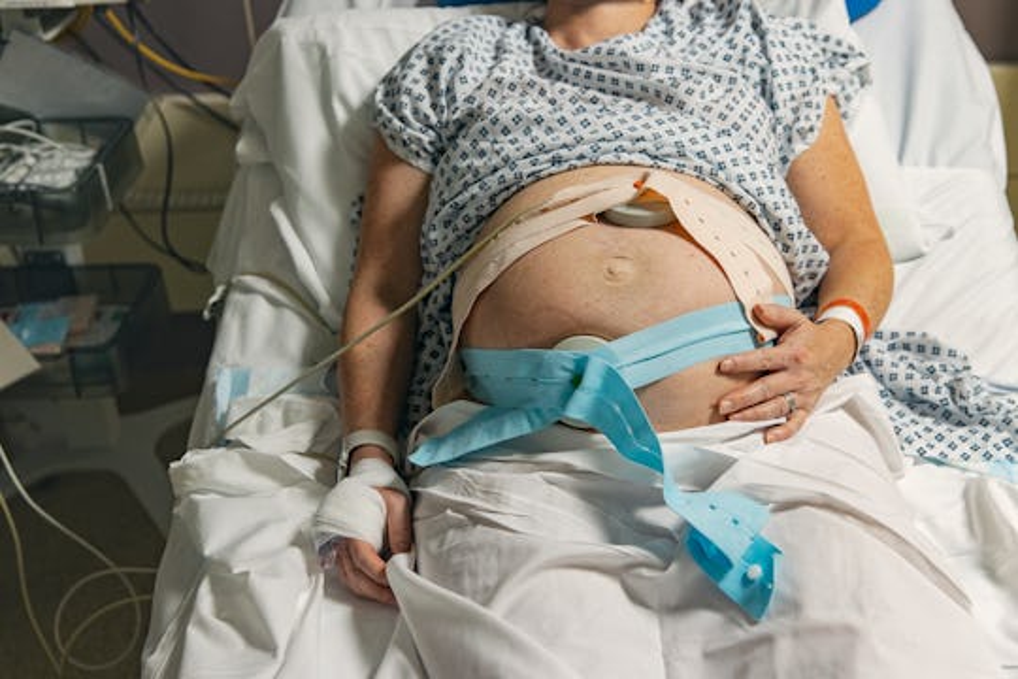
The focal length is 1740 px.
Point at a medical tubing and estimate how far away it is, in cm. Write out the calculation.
Location: (400, 308)
Edges: (223, 432), (589, 195)
Span in pixels = sqrt((589 - 223)^2 + (432 - 195)^2) = 436 px
Physical span: about 50.2 cm
Depth = focal length * physical span / span in pixels = 1740 * 50.2 / 436 = 200.3 cm
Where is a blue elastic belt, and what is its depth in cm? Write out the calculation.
Location: (624, 427)
Edges: (462, 351), (779, 551)
Span in pixels = sqrt((779 - 462)^2 + (551 - 351)^2) = 375 px
Physical span: about 40.5 cm
Depth = focal length * physical span / span in pixels = 1740 * 40.5 / 375 = 187.9 cm
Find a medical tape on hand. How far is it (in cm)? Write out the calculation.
Location: (357, 506)
Edges: (317, 549), (391, 466)
Span in pixels = sqrt((391 - 317)^2 + (549 - 466)^2) = 111 px
Physical span: about 12.1 cm
Depth = focal length * physical span / span in pixels = 1740 * 12.1 / 111 = 189.7 cm
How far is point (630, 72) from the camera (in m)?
2.208
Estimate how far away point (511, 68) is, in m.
2.236
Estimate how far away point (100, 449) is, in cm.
280.6
